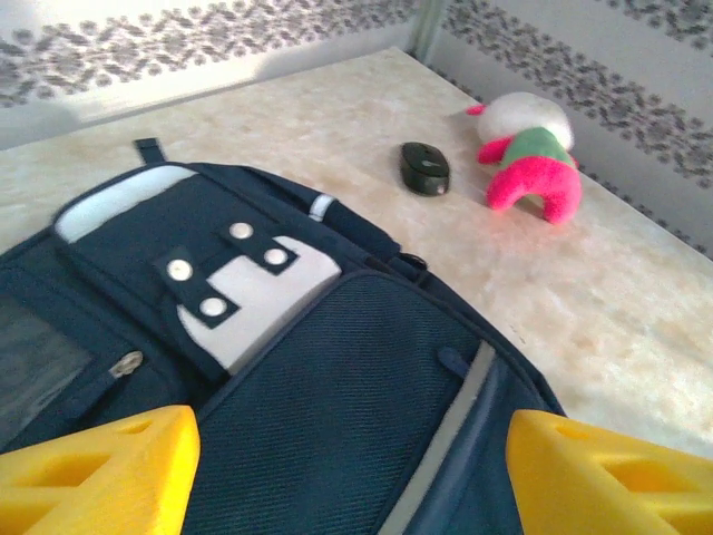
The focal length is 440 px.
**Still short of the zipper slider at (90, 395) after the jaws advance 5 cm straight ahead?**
Yes

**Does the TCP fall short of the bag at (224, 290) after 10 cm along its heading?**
Yes

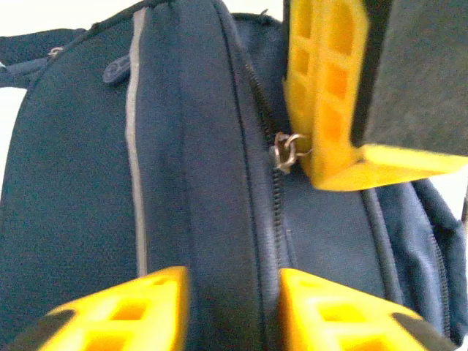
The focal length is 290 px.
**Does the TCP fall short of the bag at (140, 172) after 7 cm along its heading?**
No

